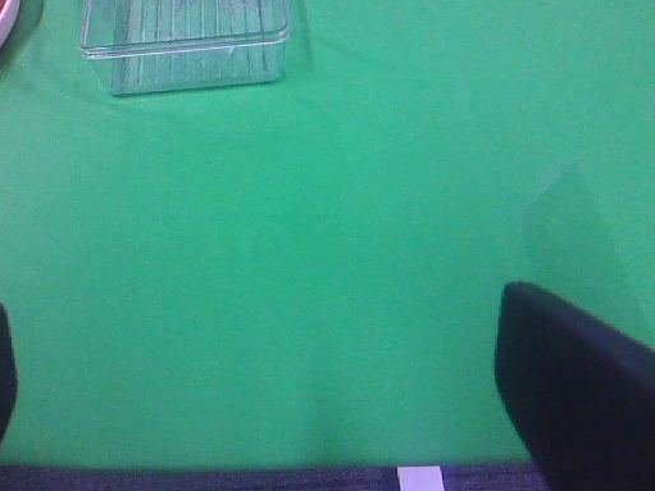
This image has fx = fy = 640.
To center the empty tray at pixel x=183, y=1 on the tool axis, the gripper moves 4 cm to the left and 2 cm up.
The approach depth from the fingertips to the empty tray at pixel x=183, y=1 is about 39 cm.
